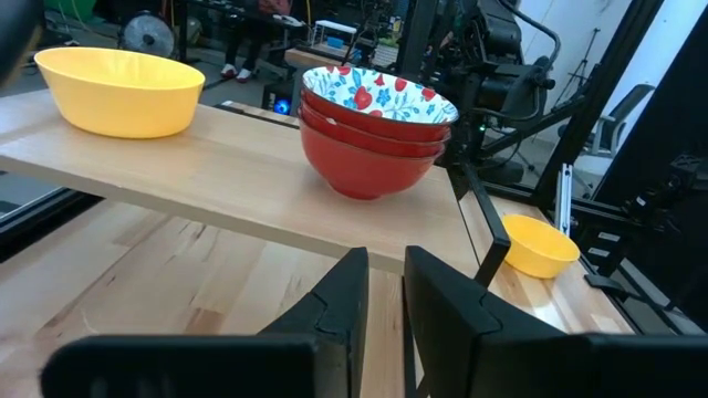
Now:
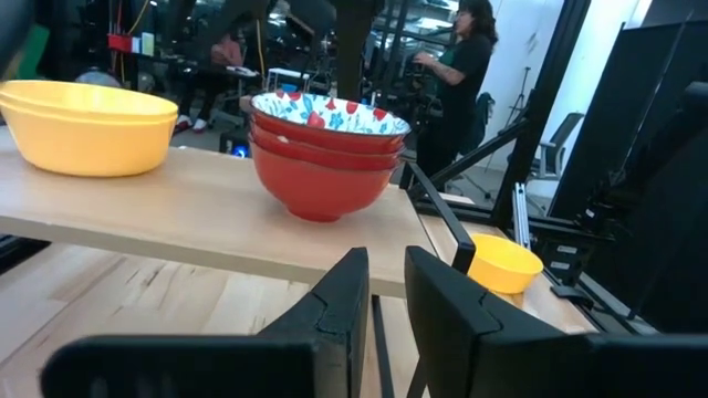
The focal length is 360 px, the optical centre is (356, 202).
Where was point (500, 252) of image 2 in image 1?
[536, 236]
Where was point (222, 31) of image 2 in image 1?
out of view
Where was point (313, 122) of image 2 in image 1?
[360, 99]
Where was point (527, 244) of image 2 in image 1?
[566, 228]
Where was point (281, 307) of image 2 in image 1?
[315, 270]
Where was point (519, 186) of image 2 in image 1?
[566, 167]
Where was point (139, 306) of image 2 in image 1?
[189, 257]
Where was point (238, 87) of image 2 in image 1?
[283, 38]
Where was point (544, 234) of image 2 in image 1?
[587, 219]
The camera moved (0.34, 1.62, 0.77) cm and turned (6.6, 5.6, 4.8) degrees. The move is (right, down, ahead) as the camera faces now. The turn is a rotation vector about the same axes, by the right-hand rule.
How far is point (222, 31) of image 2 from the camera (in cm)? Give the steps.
Same point in image 1: out of view, so can't triangulate
Estimated depth ~ 32.0 cm
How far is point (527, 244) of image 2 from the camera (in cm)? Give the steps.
Same point in image 1: (566, 228)
Lens distortion: small
Corrected for the turn = (566, 228) rotated by (-6.6, -5.6, -4.8) degrees = (526, 252)
Shift in y = 252 - 244 = 8 px, too small to triangulate
Estimated depth ~ 70.6 cm
